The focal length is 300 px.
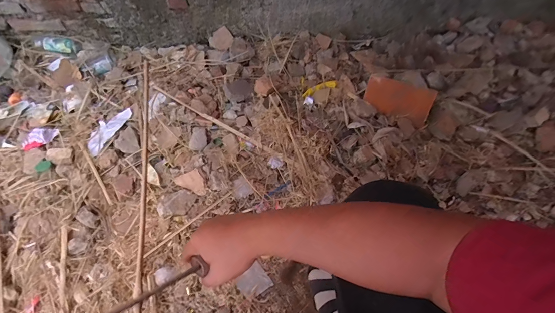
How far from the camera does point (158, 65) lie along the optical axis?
113.0 centimetres

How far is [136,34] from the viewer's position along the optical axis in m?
1.151

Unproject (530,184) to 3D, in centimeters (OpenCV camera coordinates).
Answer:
(72.3, 8.1, 85.6)

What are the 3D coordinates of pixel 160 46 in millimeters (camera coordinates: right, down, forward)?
(-461, -431, 1178)

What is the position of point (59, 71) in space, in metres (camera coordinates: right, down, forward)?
(-0.814, -0.315, 1.115)

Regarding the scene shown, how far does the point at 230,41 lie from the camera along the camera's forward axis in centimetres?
114.5

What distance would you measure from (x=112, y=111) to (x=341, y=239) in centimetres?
98.4

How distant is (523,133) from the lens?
92.3 cm

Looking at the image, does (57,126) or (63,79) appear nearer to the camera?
(57,126)

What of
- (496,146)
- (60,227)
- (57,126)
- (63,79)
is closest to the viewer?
(60,227)

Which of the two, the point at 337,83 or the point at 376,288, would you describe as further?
the point at 337,83

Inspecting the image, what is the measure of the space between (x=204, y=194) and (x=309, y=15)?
787 millimetres

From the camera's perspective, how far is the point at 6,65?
113.6 cm

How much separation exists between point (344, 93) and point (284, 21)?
401mm

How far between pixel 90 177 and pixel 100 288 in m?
0.332

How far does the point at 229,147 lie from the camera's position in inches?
36.04

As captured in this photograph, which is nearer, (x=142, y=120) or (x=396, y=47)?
(x=142, y=120)

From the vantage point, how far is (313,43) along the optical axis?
1.155 meters

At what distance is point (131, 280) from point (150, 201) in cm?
20.8

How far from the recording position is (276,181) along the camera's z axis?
34.22 inches

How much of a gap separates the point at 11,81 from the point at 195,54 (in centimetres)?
69.3

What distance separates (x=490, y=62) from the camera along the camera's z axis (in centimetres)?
107.8

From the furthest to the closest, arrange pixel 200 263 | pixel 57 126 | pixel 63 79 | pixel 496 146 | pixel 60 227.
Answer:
pixel 63 79 > pixel 57 126 > pixel 496 146 > pixel 60 227 > pixel 200 263
